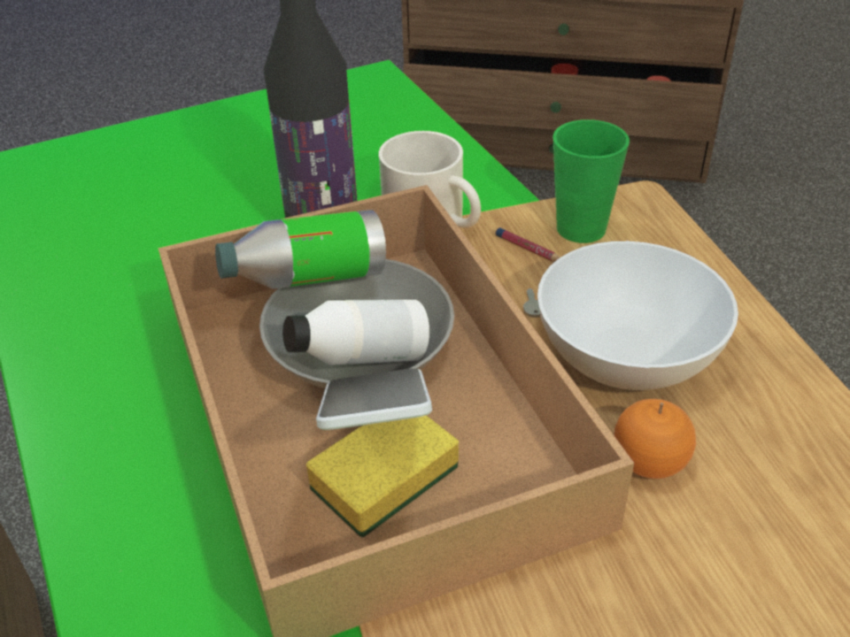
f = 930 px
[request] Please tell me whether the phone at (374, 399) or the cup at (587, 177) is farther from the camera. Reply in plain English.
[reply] From the camera's viewpoint, the farther of the phone at (374, 399) and the cup at (587, 177) is the cup.
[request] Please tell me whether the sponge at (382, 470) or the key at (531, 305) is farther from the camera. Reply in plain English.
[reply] From the camera's viewpoint, the farther of the sponge at (382, 470) and the key at (531, 305) is the key.
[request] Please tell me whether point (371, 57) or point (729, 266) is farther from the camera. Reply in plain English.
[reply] From the camera's viewpoint, the farther of point (371, 57) and point (729, 266) is point (371, 57).
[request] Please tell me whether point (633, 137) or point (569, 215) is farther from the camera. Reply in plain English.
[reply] From the camera's viewpoint, the farther of point (633, 137) and point (569, 215) is point (633, 137).
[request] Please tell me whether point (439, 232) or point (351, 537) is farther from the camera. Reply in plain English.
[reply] From the camera's viewpoint, the farther of point (439, 232) and point (351, 537) is point (439, 232).
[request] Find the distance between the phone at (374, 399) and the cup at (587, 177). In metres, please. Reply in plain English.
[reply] As the crow flies, the phone at (374, 399) to the cup at (587, 177) is 0.376 m.
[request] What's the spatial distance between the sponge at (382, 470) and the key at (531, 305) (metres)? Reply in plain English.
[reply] The sponge at (382, 470) and the key at (531, 305) are 0.260 m apart.
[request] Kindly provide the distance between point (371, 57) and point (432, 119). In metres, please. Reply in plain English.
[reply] The direct distance between point (371, 57) and point (432, 119) works out to 2.069 m.
